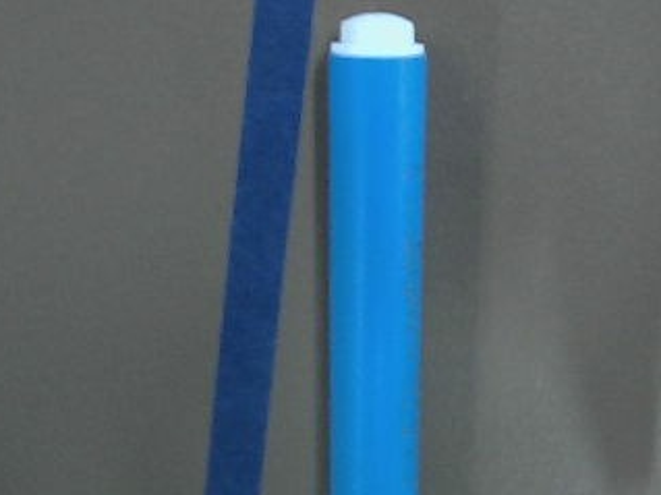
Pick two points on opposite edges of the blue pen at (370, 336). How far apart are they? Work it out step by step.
Actual size: about 1.5 cm
Endpoints: (330, 336), (419, 336)
Apparent size = 419 - 330 = 89 px
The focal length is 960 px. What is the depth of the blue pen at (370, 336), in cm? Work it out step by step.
Distance from the camera = focal length * actual size / apparent size = 960 * 1.5 / 89 = 16.2 cm
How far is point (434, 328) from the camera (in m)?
0.172
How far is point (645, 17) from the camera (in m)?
0.163
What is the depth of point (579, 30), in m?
0.163
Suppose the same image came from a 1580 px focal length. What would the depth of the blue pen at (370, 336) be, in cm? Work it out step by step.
Distance from the camera = focal length * actual size / apparent size = 1580 * 1.5 / 89 = 26.6 cm
